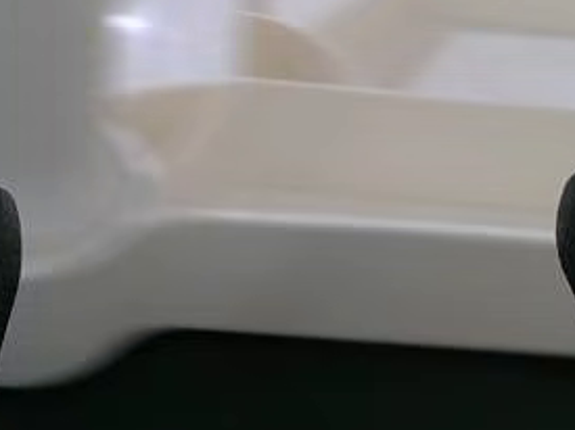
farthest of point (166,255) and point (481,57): point (481,57)
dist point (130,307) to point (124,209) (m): 0.021
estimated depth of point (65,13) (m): 0.120
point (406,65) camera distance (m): 0.272
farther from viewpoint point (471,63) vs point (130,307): point (471,63)
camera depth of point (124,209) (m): 0.149
